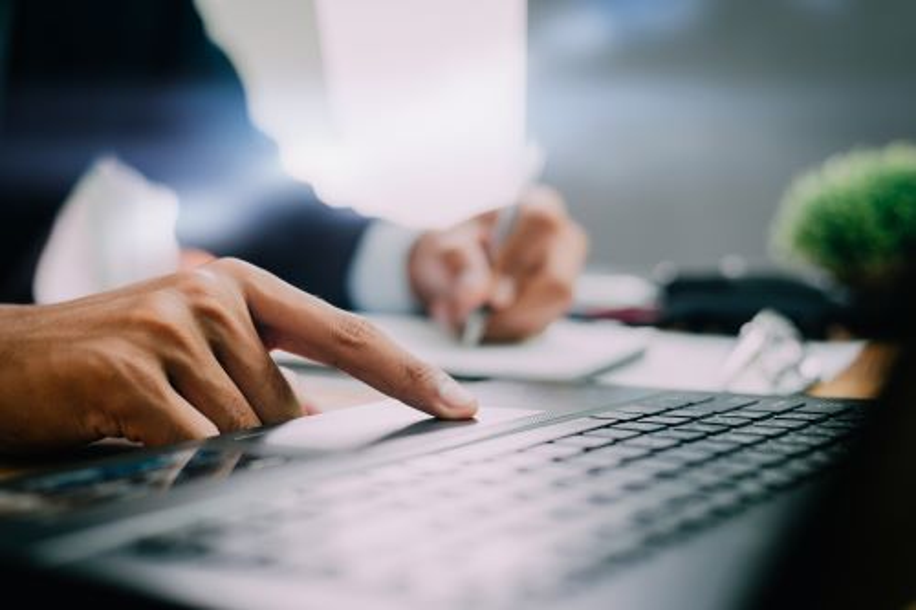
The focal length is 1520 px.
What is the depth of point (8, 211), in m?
1.146
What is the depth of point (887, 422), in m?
0.440
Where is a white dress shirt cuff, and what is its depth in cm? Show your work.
Position in the image: (383, 270)
Edges: (380, 312), (385, 222)
Size in the image = sqrt((385 - 380)^2 + (312 - 222)^2) = 90 px
Actual size ≈ 6.4 cm
Depth = focal length * actual size / size in the image = 1520 * 6.4 / 90 = 108.1 cm
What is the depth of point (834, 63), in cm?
146.7
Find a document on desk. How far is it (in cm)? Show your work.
Position in the image: (521, 356)
Edges: (275, 352), (642, 348)
Size in the image = sqrt((642 - 275)^2 + (352 - 348)^2) = 367 px
Actual size ≈ 20.8 cm
Depth = focal length * actual size / size in the image = 1520 * 20.8 / 367 = 86.1 cm
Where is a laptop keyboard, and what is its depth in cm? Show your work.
Position in the image: (526, 504)
Edges: (130, 554), (845, 438)
Size in the image = sqrt((845 - 130)^2 + (554 - 438)^2) = 724 px
Actual size ≈ 24.2 cm
Depth = focal length * actual size / size in the image = 1520 * 24.2 / 724 = 50.8 cm
